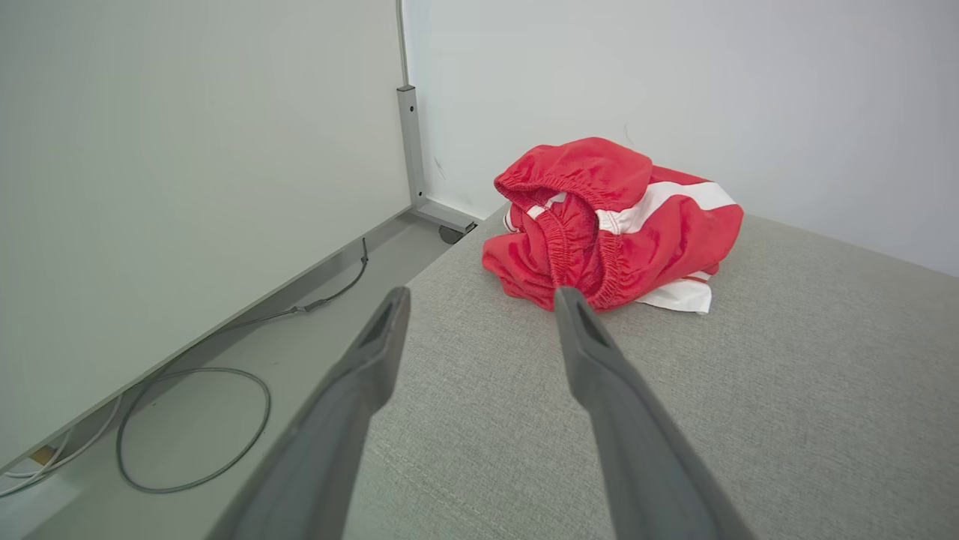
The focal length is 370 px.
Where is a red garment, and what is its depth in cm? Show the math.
Position in the image: (624, 226)
Opposite edges: (508, 199), (710, 275)
Apparent size = sqrt((710 - 508)**2 + (275 - 199)**2) = 216 px
True size ~ 19.2 cm
Distance from the camera = focal length * true size / apparent size = 370 * 19.2 / 216 = 32.9 cm
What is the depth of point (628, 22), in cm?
55.7
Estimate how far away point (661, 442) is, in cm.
6.7
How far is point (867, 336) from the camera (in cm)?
28.1
